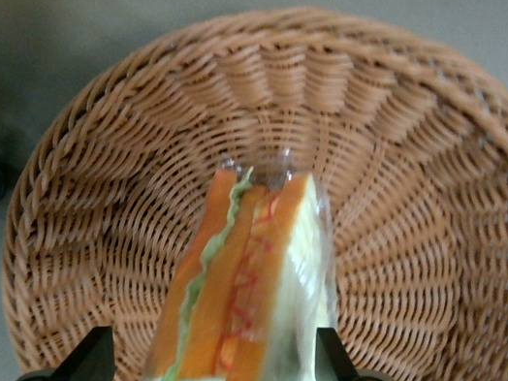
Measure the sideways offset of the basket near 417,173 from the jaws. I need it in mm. Roughly 106 mm right.
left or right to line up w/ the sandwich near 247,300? My answer: right.
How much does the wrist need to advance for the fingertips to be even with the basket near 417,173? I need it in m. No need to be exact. Around 0.05 m forward.
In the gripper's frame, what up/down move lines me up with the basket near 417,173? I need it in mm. Go 68 mm up.
